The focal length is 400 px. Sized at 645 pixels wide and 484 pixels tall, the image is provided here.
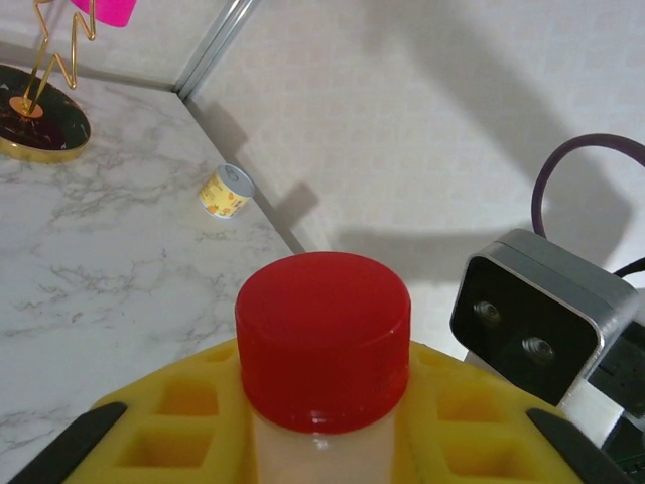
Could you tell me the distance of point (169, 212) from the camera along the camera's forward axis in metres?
0.60

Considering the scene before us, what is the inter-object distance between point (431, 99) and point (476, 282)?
23.72 inches

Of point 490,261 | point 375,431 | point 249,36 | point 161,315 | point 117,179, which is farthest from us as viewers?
point 249,36

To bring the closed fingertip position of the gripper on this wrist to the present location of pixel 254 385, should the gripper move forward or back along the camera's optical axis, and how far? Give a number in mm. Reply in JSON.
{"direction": "back", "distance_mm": 29}

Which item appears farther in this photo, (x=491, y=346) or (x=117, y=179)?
(x=117, y=179)

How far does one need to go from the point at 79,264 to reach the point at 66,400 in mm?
154

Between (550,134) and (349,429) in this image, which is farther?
(550,134)

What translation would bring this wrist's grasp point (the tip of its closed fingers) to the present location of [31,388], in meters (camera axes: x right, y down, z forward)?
(-0.256, 0.101, 0.249)

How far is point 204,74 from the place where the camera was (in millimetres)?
844

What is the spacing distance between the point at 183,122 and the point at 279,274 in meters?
0.79

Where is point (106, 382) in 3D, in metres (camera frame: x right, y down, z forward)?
(-0.215, 0.142, 0.390)

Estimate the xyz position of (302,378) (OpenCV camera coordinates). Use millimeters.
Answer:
(-3, 22, 62)

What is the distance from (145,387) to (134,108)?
0.74 m

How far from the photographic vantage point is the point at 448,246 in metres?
0.70

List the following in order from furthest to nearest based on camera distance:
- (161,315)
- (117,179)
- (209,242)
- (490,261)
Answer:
(209,242), (117,179), (161,315), (490,261)

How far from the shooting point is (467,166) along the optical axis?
656mm

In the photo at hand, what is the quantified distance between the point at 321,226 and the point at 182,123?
0.34 m

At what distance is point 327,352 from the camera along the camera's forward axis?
2.38 inches

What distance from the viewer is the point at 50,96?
54.3 cm

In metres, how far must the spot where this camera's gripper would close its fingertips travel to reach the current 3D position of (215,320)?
0.47

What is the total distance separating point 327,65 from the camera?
0.73m

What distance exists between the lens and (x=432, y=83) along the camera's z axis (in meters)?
0.65

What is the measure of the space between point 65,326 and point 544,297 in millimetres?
435

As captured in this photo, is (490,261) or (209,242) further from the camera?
(209,242)

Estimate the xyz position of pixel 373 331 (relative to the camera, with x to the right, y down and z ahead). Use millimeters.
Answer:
(8, 15, 64)

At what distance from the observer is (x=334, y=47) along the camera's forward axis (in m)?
0.72

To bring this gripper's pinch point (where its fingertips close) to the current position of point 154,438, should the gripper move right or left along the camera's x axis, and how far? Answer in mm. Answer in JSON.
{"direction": "left", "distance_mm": 25}
